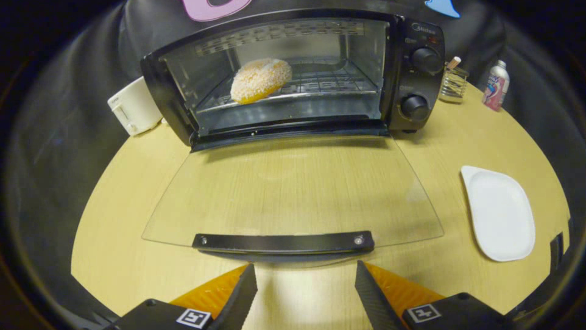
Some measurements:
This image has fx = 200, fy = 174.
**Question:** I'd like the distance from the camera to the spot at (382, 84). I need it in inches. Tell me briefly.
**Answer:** 7.8 inches, roughly.

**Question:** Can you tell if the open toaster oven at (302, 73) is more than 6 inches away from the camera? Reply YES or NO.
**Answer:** YES

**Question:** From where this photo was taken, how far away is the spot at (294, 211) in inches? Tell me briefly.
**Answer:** Around 7.9 inches.

